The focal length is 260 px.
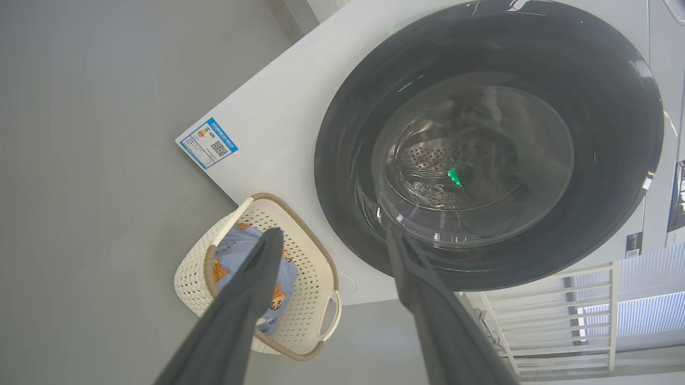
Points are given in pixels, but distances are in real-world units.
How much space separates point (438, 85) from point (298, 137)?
0.703ft

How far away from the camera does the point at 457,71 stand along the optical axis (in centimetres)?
31.7

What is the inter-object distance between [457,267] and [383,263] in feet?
0.449

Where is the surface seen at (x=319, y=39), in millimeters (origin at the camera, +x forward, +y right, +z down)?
(329, -27, -184)

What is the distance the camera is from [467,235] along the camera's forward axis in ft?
1.635

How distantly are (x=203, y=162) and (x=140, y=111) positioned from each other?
0.140 metres

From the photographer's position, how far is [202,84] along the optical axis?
610 millimetres

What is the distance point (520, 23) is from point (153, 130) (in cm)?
57.4

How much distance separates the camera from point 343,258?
59.4 centimetres

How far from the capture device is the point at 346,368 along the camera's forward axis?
704mm

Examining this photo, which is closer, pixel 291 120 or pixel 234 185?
pixel 291 120

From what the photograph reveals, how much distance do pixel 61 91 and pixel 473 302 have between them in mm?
2288

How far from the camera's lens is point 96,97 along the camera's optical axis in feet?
1.348

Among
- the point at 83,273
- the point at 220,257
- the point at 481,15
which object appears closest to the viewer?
the point at 481,15

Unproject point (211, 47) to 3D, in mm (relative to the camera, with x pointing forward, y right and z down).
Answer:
(673, -335, -358)

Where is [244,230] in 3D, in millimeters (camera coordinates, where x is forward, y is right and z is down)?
(529, -194, 88)

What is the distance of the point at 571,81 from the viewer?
0.301m

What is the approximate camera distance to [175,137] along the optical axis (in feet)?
1.679

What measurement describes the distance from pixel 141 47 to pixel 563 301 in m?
2.338

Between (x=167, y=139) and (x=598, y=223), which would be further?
(x=167, y=139)

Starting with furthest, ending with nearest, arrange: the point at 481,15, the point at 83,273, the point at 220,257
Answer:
1. the point at 220,257
2. the point at 83,273
3. the point at 481,15

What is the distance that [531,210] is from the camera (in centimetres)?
44.1

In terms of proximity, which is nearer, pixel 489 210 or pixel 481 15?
pixel 481 15
